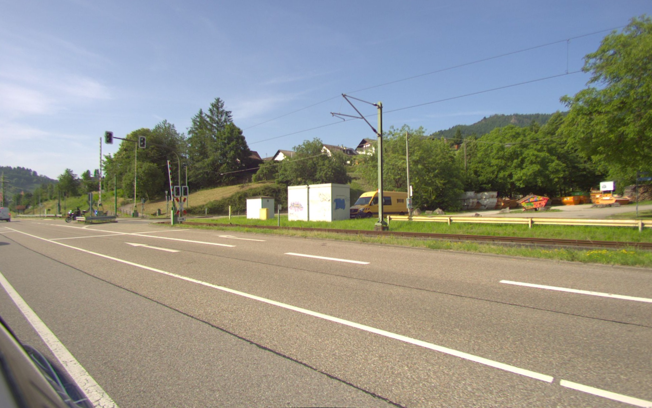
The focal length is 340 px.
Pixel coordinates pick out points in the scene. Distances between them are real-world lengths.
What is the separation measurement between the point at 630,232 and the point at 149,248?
63.7 ft

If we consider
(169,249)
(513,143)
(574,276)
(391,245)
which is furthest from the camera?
(513,143)

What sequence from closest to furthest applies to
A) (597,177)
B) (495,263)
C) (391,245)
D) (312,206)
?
(495,263) → (391,245) → (312,206) → (597,177)

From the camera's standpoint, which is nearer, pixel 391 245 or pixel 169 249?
pixel 391 245

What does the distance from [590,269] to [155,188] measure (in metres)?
77.6

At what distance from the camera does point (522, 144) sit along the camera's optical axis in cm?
5841

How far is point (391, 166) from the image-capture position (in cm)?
4457

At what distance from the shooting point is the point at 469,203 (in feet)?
165

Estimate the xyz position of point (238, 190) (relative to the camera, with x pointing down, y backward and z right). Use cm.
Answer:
(-240, -7015, -1707)

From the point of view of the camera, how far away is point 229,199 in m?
64.7

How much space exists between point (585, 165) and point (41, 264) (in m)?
75.5

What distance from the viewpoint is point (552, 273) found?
7169 millimetres

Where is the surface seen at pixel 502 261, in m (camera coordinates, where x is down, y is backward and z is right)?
(1.45, -8.57, 4.60)

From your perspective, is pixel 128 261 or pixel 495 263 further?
pixel 128 261

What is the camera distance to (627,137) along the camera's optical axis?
856 inches

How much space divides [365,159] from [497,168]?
2607 cm

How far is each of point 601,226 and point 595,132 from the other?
26.6 ft

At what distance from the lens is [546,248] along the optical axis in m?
9.93

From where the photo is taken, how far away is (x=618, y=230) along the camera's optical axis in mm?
14221

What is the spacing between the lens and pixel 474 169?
195 ft

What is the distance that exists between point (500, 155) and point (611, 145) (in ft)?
127

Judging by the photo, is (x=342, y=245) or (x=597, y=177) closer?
(x=342, y=245)

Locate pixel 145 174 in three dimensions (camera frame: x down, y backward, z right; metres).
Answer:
(-5.86, -71.36, -36.97)
